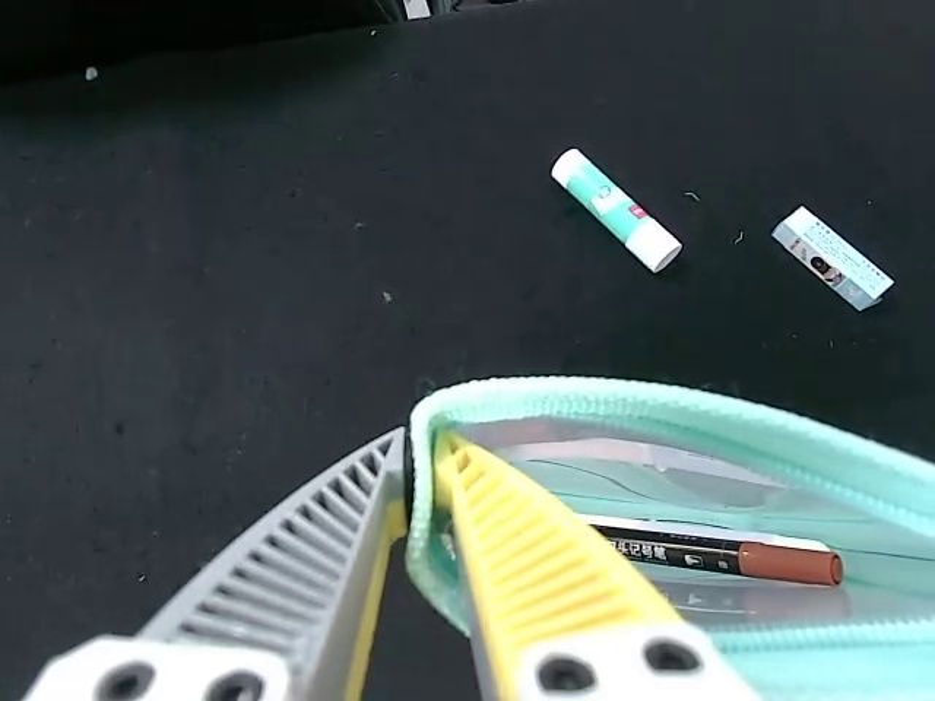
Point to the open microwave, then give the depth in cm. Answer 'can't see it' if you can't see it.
can't see it
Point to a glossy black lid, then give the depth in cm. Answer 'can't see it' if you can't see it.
can't see it
